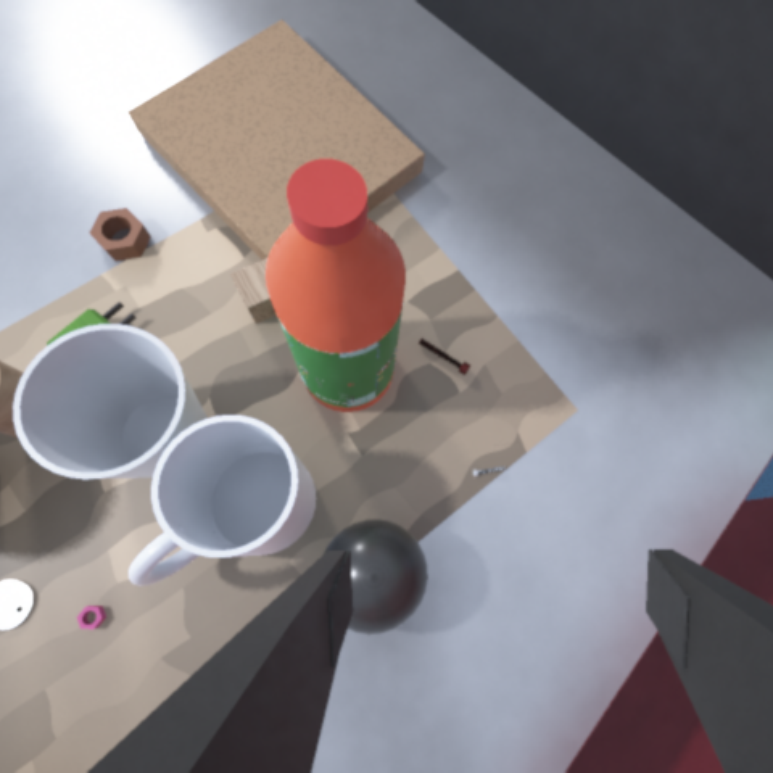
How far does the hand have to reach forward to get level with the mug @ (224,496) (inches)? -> 8.9 in
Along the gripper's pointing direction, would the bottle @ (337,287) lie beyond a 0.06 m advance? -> yes
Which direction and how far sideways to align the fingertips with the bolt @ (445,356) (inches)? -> 0.6 in to the left
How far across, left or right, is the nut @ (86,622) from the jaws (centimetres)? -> 23.5 cm to the left
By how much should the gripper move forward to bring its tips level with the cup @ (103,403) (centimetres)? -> 21.4 cm
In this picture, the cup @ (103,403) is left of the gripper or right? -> left
